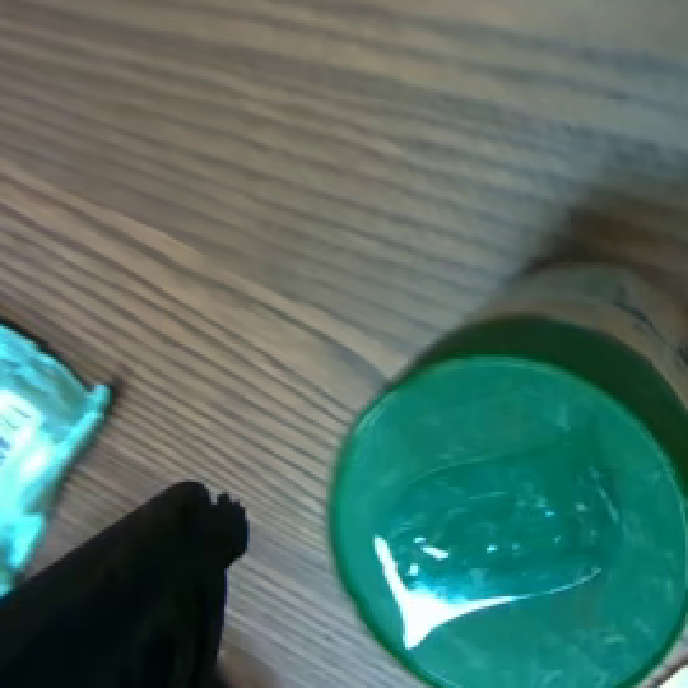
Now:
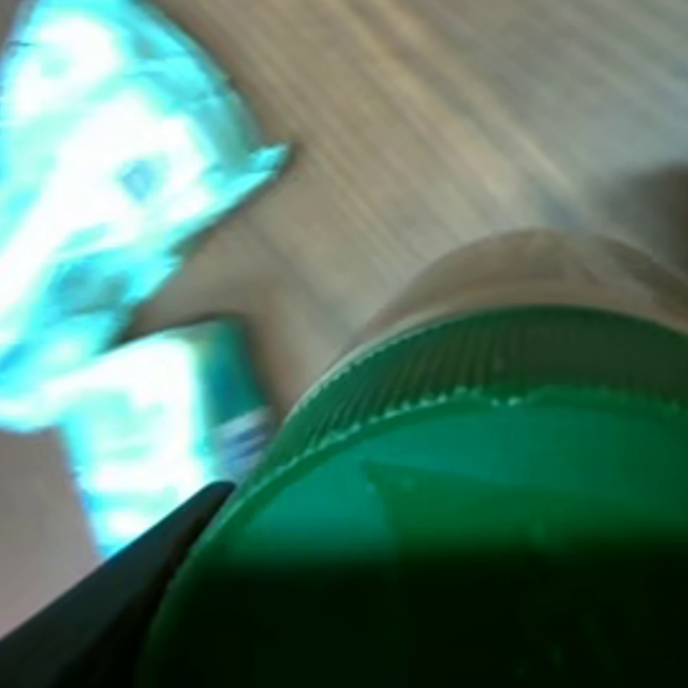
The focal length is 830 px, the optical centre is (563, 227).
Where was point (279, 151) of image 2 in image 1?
[100, 392]
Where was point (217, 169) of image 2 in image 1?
[48, 427]
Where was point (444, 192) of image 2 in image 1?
[252, 376]
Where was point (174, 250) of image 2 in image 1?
[33, 509]
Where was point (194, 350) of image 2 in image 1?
hidden
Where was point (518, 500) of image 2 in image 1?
moved
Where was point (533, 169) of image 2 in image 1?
[315, 333]
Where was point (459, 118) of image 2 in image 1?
[243, 312]
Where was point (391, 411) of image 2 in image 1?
on the gripper
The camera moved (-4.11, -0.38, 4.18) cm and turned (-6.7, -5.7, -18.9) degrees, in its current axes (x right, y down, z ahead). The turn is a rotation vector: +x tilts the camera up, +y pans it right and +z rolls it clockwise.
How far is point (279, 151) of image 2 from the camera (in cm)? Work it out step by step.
Match in image 1: (100, 392)
Lens distortion: small
Without the rotation = (100, 392) rotated by (6.7, 5.7, 18.9) degrees = (193, 153)
Parallax in x = 193 - 279 = -86 px
Pixels from centre = 193 - 563 = -370 px
Depth = (focal length * move right - pixels from centre * move ahead) / parallax = (830 * (-4.11) - (-370) * 4.18) / (-86) = (-3411.3 - (-1546.6)) / (-86) = -1864.7 / (-86) = 21.7 cm
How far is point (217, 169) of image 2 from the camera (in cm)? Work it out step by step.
Match in image 1: (48, 427)
Lens distortion: small
Without the rotation = (48, 427) rotated by (6.7, 5.7, 18.9) degrees = (140, 168)
Parallax in x = 140 - 217 = -77 px
Pixels from centre = 140 - 563 = -423 px
Depth = (focal length * move right - pixels from centre * move ahead) / parallax = (830 * (-4.11) - (-423) * 4.18) / (-77) = (-3411.3 - (-1768.14)) / (-77) = -1643.16 / (-77) = 21.3 cm
